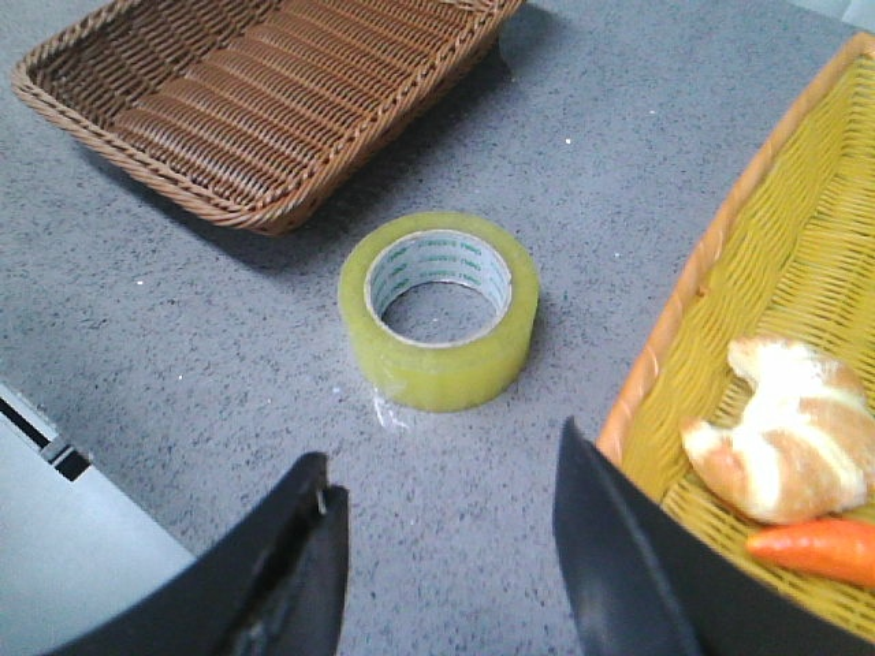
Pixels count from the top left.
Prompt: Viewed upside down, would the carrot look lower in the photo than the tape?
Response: no

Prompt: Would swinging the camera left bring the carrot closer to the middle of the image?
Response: no

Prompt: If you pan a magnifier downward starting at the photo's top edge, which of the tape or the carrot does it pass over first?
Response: the tape

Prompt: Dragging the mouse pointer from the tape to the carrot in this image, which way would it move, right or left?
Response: right

